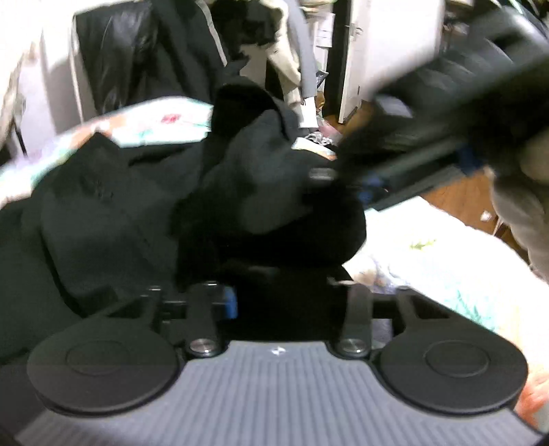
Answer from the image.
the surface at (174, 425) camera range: 3 cm.
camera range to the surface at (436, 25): 141 cm.
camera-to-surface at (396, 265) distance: 23 cm.
